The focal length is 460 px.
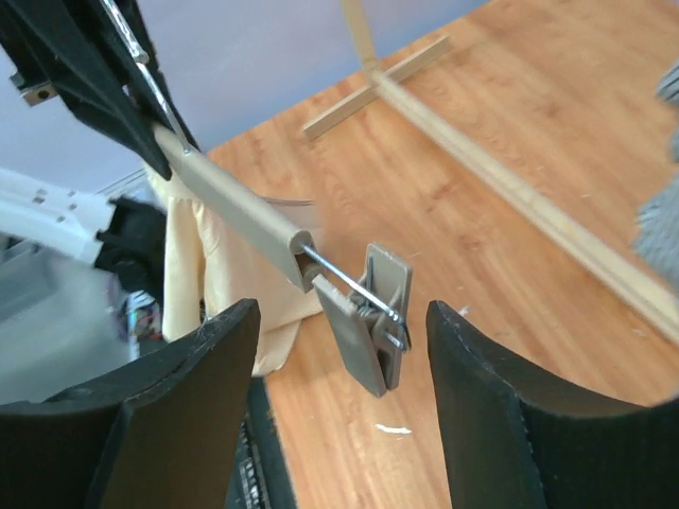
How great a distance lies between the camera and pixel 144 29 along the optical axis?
24.1 cm

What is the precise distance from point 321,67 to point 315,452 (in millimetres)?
613

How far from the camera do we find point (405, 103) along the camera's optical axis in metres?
0.625

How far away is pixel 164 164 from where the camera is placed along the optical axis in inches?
9.83

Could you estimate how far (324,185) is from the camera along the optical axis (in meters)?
0.641

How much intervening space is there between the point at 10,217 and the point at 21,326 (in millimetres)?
335

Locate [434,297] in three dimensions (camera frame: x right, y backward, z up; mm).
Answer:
(103, -488, -46)

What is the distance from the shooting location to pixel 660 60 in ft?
1.821

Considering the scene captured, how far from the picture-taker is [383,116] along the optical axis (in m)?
0.680

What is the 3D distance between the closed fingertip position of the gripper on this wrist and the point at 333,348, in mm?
359

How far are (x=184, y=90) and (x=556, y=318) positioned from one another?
642mm

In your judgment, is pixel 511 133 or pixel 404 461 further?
pixel 511 133

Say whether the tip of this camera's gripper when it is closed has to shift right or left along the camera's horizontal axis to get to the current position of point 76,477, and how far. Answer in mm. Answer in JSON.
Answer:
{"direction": "left", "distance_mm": 34}

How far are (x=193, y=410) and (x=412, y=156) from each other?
1.844 ft

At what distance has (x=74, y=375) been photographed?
1.995 feet

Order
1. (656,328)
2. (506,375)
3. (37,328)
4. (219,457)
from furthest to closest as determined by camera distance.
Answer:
1. (37,328)
2. (656,328)
3. (219,457)
4. (506,375)

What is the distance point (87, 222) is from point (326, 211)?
27.8cm

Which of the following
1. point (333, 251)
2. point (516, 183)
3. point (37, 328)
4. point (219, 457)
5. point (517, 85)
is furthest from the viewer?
point (37, 328)

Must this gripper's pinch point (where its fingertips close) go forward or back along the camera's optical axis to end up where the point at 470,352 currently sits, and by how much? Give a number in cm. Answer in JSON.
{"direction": "back", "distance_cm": 5.3}

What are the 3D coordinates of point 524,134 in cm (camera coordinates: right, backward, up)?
(23.6, -56.7, 15.4)

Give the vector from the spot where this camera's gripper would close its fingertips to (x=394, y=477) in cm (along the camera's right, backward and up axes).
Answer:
(4.8, -25.7, -18.1)

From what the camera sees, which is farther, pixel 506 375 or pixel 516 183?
pixel 516 183

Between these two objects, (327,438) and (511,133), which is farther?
(511,133)

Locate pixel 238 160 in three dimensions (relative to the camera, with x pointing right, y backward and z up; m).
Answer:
(-0.162, -0.741, 0.151)

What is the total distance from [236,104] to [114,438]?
2.582 ft

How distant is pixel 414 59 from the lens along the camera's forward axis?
0.696 meters

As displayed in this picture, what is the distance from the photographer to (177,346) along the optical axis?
4.10 inches
